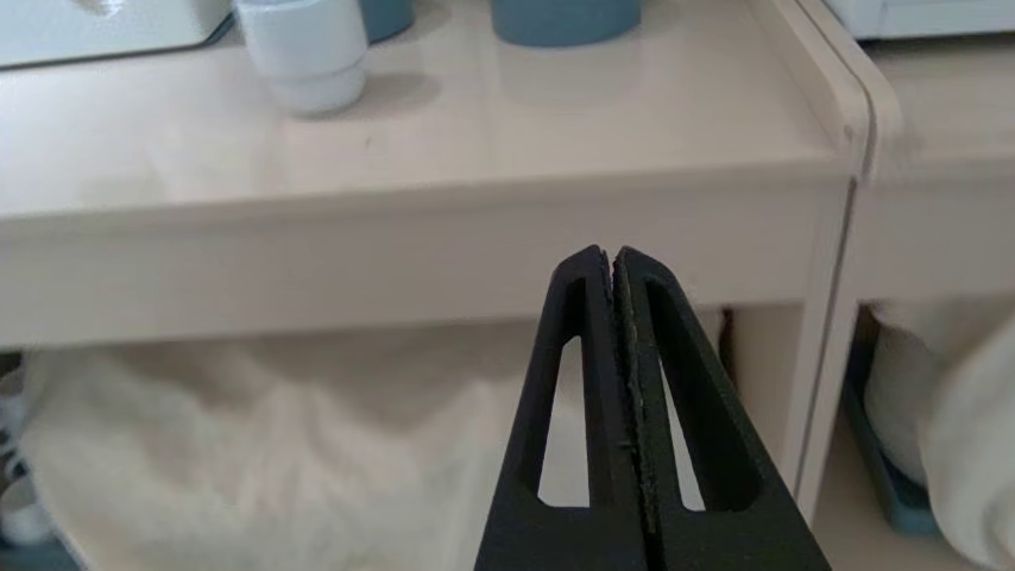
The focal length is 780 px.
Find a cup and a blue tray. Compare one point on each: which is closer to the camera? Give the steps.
Cup: pixel (298, 11), depth ≈ 46.2 cm
Blue tray: pixel (901, 495), depth ≈ 78.2 cm
Depths: 46.2 < 78.2
Closer to the camera: cup
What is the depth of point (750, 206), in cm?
43.3
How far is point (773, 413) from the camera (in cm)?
58.7
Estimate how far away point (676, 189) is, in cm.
42.5
